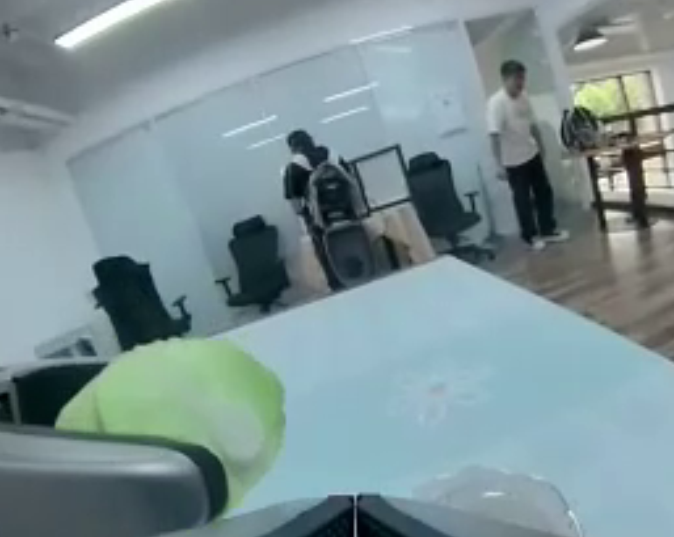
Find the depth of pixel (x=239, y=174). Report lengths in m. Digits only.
3.55
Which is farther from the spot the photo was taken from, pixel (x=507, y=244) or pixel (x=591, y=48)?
pixel (x=591, y=48)
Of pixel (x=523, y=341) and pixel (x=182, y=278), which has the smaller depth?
pixel (x=523, y=341)
